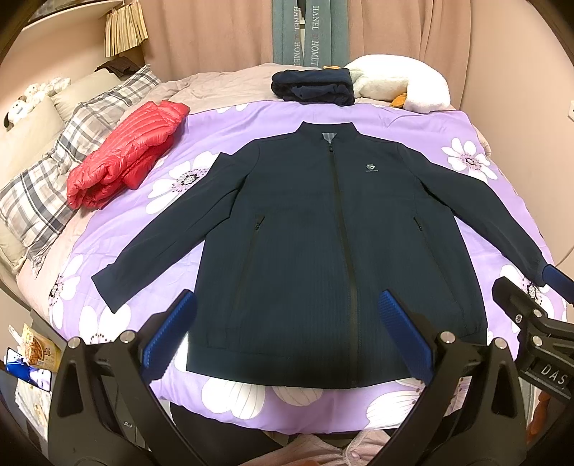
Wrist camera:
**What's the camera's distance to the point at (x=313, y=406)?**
It's about 0.215 metres away.

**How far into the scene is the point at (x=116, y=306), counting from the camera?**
Roughly 0.308 metres from the viewpoint.

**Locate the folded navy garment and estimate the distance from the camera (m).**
(x=312, y=87), 0.654 metres

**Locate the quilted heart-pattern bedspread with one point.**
This image doesn't seem to have a quilted heart-pattern bedspread in it.

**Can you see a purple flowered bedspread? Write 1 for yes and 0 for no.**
1

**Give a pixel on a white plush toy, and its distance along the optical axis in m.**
(x=398, y=85), 0.647 metres

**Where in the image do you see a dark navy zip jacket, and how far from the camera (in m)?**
(x=333, y=251), 0.360 metres

